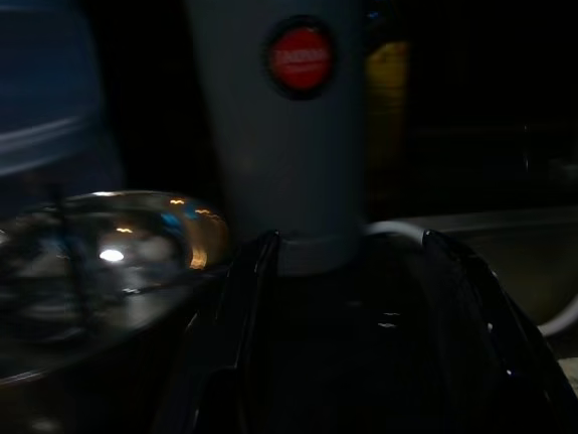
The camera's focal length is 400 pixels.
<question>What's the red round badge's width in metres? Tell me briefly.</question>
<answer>The red round badge is approximately 0.041 metres in width.</answer>
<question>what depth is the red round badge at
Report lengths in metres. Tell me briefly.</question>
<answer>The red round badge lies at roughly 0.243 metres from the camera.</answer>
